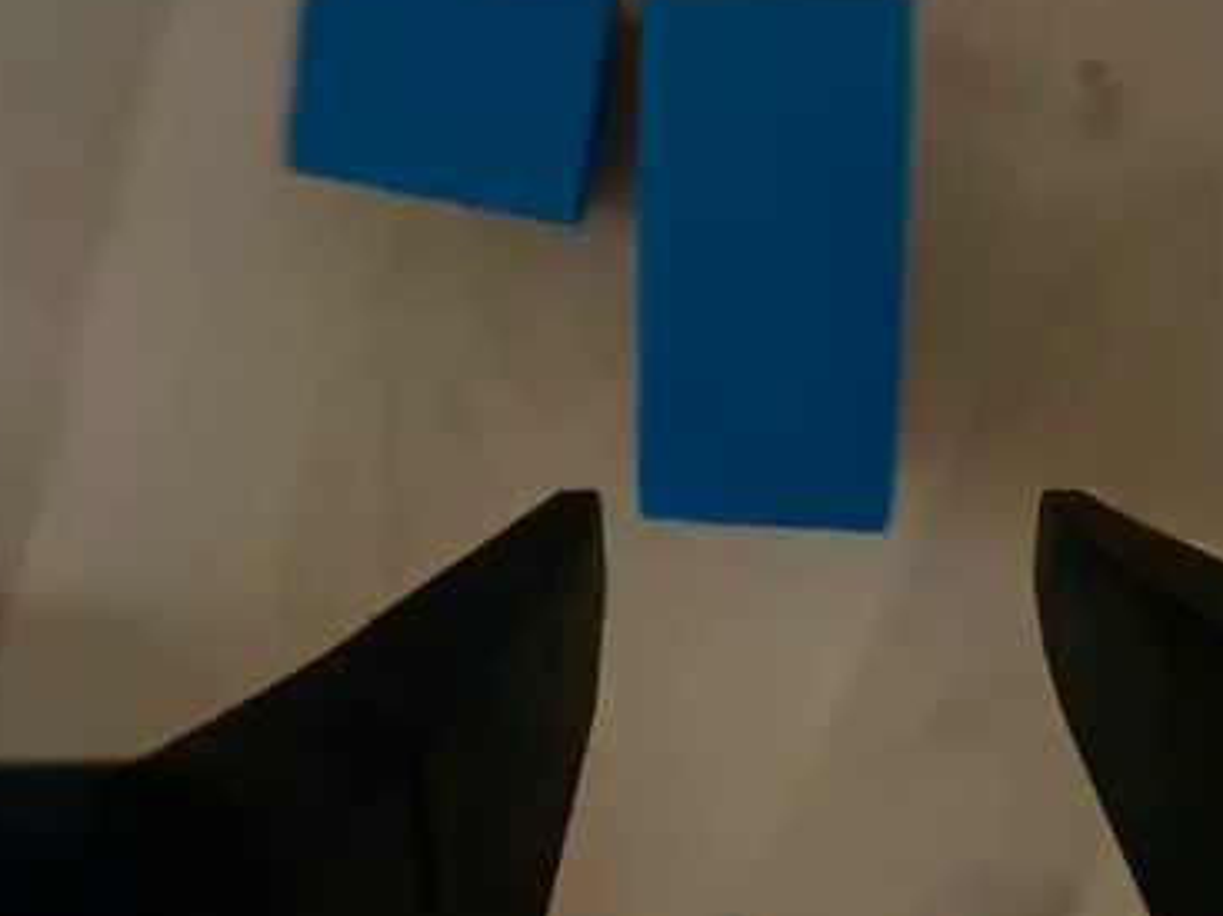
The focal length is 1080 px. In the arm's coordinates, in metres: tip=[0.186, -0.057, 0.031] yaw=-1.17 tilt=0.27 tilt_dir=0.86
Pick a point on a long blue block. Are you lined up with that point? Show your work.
Long blue block: pixel (774, 251)
Where the gripper would land: (833, 519)
Offset right in the picture ≈ -0.006 m
Offset up in the picture ≈ 0.029 m
Picture right, in the arm's axes = (cos(yaw), sin(yaw)) = (cos(-1.17), sin(-1.17)) = (0.390, -0.921)
Picture up, in the arm's axes = (-sin(yaw), cos(yaw)) = (0.921, 0.390)
Move = offset right × picture right + offset up × picture up = -0.006 × (0.390, -0.921) + 0.029 × (0.921, 0.390) = (0.024, 0.017) m
Goal = tip + move = (0.186, -0.057) + (0.024, 0.017) = (0.210, -0.040) m
Length of the move = √(0.024² + 0.017²) = 0.029 m
Lined up (within 0.02 m)? 0.029 ≥ 0.02, so no
